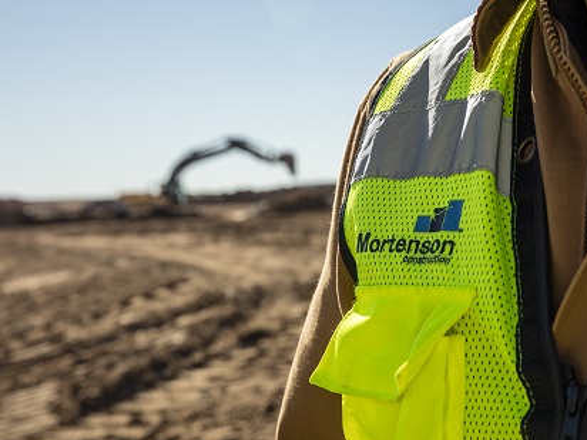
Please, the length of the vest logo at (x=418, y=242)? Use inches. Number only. 2.9
